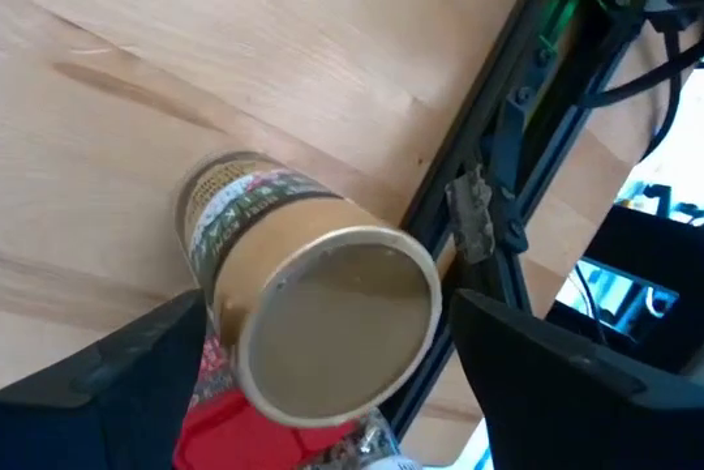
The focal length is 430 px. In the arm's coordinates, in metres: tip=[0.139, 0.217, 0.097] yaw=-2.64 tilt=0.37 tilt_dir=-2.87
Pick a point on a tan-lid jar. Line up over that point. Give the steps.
Tan-lid jar: pixel (310, 307)
Spot straight below the gripper: (333, 301)
Error right in the image ~ -0.006 m
Error up in the image ~ 0.000 m
Image right, in the arm's axes = (cos(yaw), sin(yaw)) = (cos(-2.64), sin(-2.64)) = (-0.877, -0.481)
Image up, in the arm's axes = (-sin(yaw), cos(yaw)) = (0.481, -0.877)
Move = error right * image right + error up * image up = -0.006 * (-0.877, -0.481) + 0.000 * (0.481, -0.877) = (0.005, 0.003) m
New position = tip + move = (0.139, 0.217) + (0.005, 0.003) = (0.144, 0.220) m
Length of the move = sqrt(0.005**2 + 0.003**2) = 0.006 m
Already lined up (within 0.02 m)? 0.006 < 0.02, so yes
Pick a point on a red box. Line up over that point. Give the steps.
Red box: pixel (239, 438)
Spot straight below the gripper: (333, 301)
Error right in the image ~ -0.024 m
Error up in the image ~ -0.062 m
Image right, in the arm's axes = (cos(yaw), sin(yaw)) = (cos(-2.64), sin(-2.64)) = (-0.877, -0.481)
Image up, in the arm's axes = (-sin(yaw), cos(yaw)) = (0.481, -0.877)
Move = error right * image right + error up * image up = -0.024 * (-0.877, -0.481) + (-0.062) * (0.481, -0.877) = (-0.009, 0.066) m
New position = tip + move = (0.139, 0.217) + (-0.009, 0.066) = (0.130, 0.283) m
Length of the move = sqrt((-0.009)**2 + 0.066**2) = 0.067 m
Already lined up (within 0.02 m)? 0.067 >= 0.02, so no
